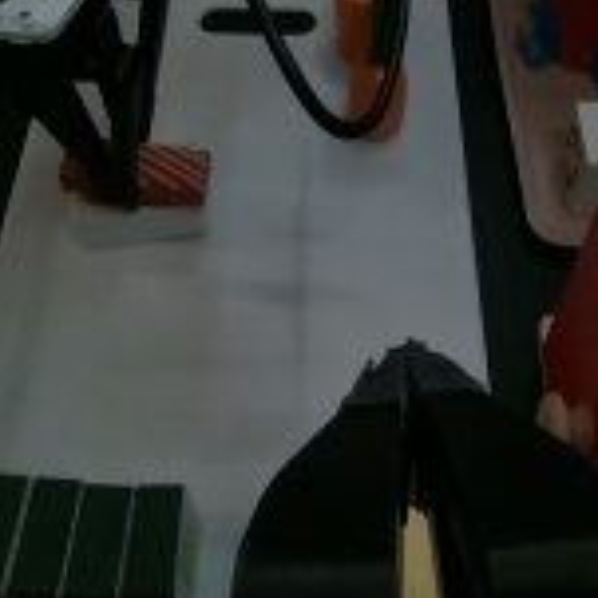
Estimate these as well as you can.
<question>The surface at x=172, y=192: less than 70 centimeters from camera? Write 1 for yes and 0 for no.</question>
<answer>1</answer>
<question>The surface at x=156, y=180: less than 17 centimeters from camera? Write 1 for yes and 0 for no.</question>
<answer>0</answer>
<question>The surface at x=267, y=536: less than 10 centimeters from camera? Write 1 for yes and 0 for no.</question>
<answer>1</answer>
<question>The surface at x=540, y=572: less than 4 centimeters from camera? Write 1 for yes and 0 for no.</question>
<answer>0</answer>
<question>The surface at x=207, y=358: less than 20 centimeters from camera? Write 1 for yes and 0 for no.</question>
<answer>0</answer>
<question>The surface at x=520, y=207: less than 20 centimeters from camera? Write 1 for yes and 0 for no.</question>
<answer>0</answer>
